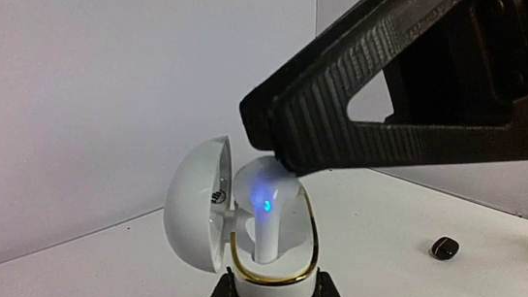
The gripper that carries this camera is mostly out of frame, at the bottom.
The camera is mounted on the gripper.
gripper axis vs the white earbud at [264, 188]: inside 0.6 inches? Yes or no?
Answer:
no
